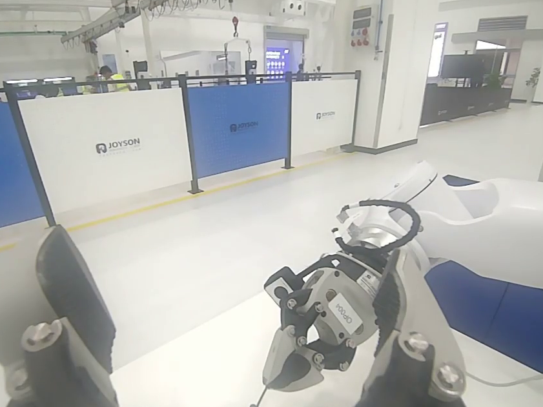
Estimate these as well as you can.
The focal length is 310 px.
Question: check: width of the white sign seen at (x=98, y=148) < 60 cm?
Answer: No.

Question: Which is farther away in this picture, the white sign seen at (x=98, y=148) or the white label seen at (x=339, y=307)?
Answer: The white sign.

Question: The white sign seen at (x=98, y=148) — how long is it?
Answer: Around 139 cm.

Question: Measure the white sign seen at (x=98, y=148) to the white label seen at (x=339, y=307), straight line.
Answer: Around 298 cm.

